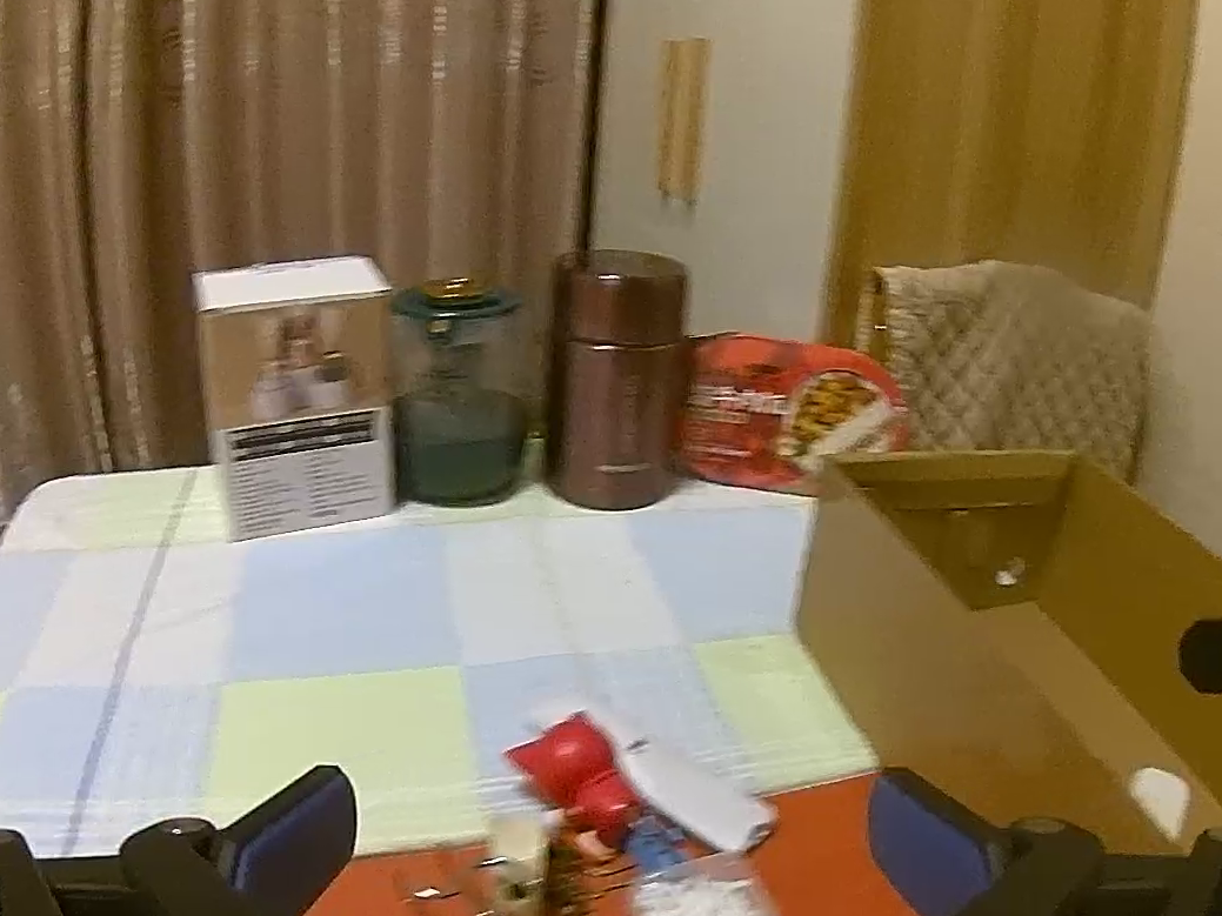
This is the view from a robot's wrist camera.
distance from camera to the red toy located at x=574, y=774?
Approx. 41.6 centimetres
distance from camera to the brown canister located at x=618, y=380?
Approx. 66.3 centimetres
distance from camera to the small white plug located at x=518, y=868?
Approx. 35.2 centimetres
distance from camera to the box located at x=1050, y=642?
Approx. 58.4 centimetres
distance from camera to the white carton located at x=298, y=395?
Approx. 59.0 centimetres
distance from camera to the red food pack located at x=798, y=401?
Approx. 73.1 centimetres
